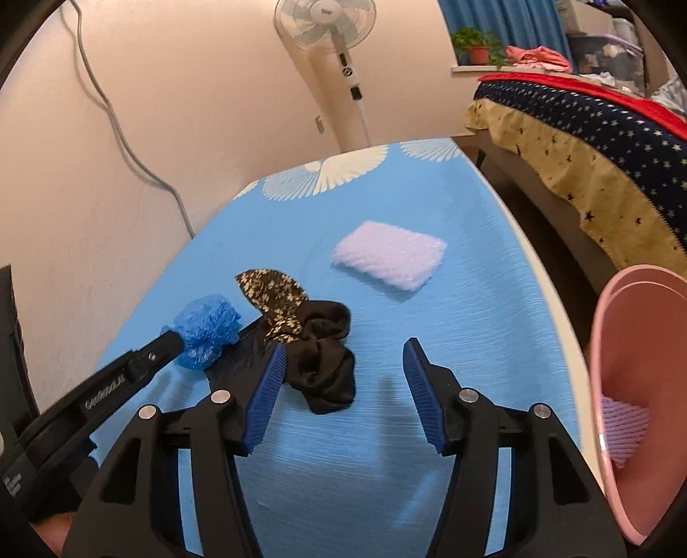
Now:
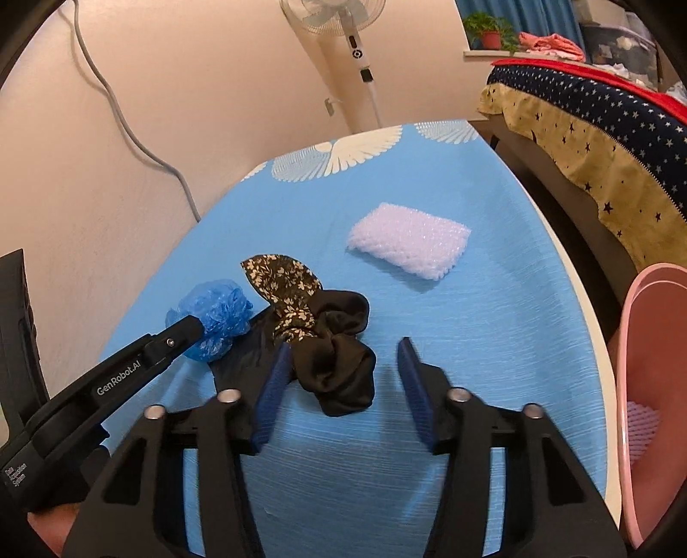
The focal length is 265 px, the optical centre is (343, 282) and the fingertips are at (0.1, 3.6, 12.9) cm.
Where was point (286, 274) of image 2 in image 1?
[276, 287]
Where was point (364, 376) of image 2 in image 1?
[345, 376]
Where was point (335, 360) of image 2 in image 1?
[319, 362]
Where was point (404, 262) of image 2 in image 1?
[383, 275]
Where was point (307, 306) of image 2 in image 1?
[295, 315]
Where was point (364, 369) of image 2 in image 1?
[345, 370]
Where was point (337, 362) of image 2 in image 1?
[321, 363]
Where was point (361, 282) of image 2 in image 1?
[345, 294]
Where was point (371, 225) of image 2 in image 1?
[354, 242]
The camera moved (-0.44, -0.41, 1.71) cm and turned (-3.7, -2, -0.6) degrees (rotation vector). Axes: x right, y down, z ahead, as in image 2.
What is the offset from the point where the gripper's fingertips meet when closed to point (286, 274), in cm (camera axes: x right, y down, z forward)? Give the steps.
Same point in image 1: (276, 287)
Lens distortion: small
Without the rotation = (276, 287) rotated by (3.7, 2, 0.6) degrees = (286, 269)
Parallax in y = 269 - 274 = -5 px, too small to triangulate
Estimated depth ≈ 16.2 cm
Right of the camera = (x - centre x) · depth / focal length = (286 - 343) · 16.2 / 265 = -3.5 cm
Down from the camera = (y - centre y) · depth / focal length = (274 - 282) · 16.2 / 265 = -0.5 cm
Offset = (right, down, depth) - fingertips = (-3.5, -0.5, 16.2) - (0.1, 3.6, 12.9) = (-3.6, -4.1, 3.3) cm
Between the fingers? no
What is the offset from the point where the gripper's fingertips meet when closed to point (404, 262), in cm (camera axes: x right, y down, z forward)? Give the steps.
Same point in image 1: (383, 275)
Lens distortion: too large to triangulate
Estimated depth ≈ 18.1 cm
Right of the camera = (x - centre x) · depth / focal length = (404 - 343) · 18.1 / 265 = 4.2 cm
Down from the camera = (y - centre y) · depth / focal length = (262 - 282) · 18.1 / 265 = -1.4 cm
Offset = (right, down, depth) - fingertips = (4.2, -1.4, 18.1) - (0.1, 3.6, 12.9) = (4.1, -5.0, 5.2) cm
Between the fingers? no
